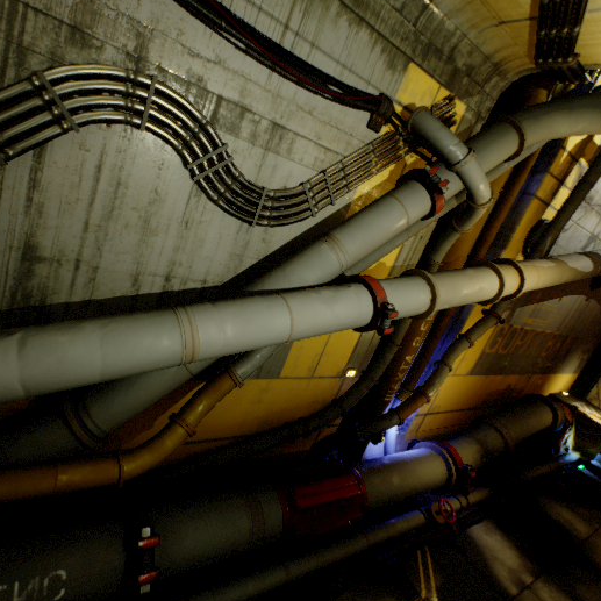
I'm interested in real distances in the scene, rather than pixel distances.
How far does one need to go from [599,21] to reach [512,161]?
2.03 meters

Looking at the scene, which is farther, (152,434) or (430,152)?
(430,152)

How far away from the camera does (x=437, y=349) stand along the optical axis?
840 centimetres

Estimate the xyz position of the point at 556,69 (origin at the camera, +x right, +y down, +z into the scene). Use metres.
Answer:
(3.13, -2.86, 4.67)

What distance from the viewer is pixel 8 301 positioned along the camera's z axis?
10.3 feet

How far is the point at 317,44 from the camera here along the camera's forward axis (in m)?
3.64

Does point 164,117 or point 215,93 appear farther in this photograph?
point 215,93

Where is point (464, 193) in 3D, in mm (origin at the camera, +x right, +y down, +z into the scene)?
(2313, -1535, 5403)

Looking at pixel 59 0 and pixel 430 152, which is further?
pixel 430 152

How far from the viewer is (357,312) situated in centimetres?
396

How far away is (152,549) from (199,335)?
2402 mm

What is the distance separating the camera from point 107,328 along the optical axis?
2675 mm

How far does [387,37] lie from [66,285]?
14.0ft

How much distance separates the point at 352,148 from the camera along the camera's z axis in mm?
4458

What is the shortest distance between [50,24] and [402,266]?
16.9 ft

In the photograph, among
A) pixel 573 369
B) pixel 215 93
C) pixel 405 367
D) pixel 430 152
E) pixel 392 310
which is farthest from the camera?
pixel 573 369

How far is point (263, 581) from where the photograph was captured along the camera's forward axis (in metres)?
4.58

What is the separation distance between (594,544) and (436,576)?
4817 mm

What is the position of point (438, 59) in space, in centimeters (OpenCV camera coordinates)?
(170, -298, 457)

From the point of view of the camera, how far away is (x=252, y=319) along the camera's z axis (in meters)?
3.28

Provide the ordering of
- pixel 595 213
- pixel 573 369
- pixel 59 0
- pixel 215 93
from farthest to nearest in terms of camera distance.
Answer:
pixel 573 369, pixel 595 213, pixel 215 93, pixel 59 0

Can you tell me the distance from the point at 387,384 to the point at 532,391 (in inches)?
315

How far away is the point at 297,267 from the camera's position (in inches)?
158
